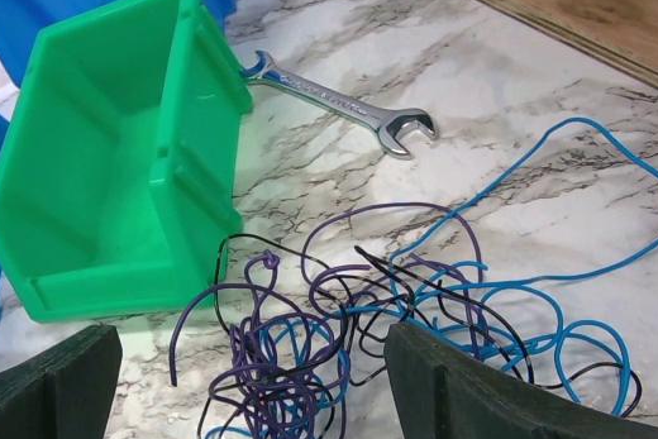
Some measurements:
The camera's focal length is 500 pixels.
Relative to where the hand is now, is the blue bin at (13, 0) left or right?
left
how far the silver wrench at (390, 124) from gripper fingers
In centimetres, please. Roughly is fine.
approximately 18 cm
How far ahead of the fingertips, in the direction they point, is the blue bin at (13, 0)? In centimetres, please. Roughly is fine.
approximately 29 cm
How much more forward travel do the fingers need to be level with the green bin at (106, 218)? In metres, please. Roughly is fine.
approximately 0.16 m
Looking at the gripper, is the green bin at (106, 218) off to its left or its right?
left
